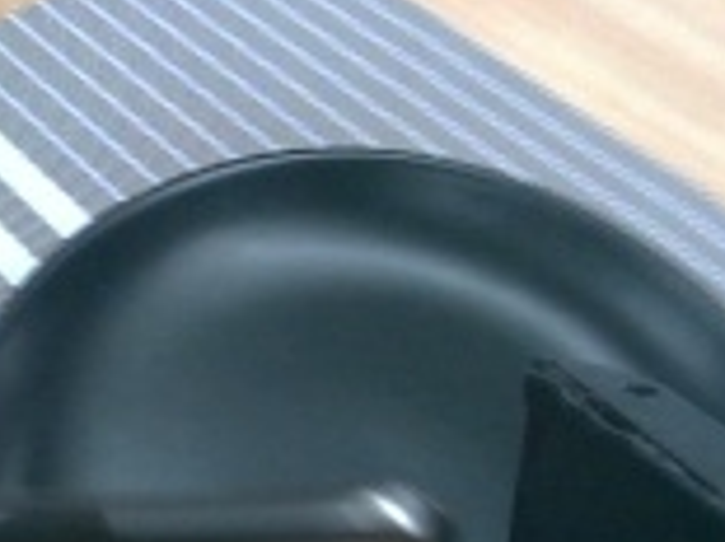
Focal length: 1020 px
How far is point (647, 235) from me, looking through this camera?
Roughly 33.9 cm from the viewpoint.

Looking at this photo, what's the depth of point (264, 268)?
Around 29.2 cm.

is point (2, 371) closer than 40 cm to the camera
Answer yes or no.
Yes.

